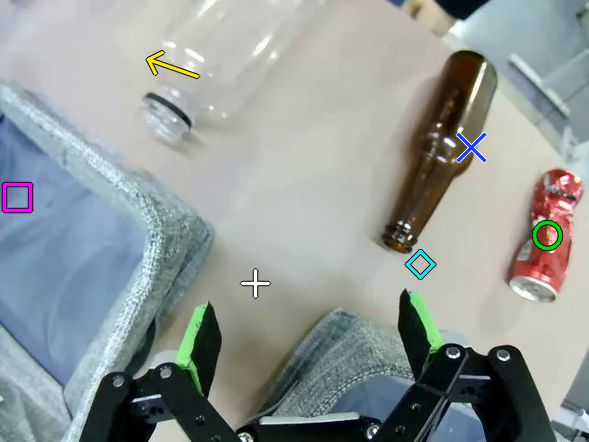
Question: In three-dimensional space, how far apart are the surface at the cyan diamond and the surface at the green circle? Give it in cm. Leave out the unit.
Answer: 12.8

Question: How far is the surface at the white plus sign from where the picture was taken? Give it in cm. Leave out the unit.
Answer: 24.7

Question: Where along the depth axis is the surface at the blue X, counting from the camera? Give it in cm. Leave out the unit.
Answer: 23.1

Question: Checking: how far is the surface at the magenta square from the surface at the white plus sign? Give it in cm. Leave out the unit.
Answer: 22.8

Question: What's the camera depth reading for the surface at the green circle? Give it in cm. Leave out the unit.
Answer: 24.3

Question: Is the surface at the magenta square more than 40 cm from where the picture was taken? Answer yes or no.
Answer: No.

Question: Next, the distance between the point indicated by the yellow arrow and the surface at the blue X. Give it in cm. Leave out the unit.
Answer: 28.3

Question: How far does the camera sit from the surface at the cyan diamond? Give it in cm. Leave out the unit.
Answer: 26.3

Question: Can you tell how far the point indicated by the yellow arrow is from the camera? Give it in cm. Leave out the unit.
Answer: 25.4

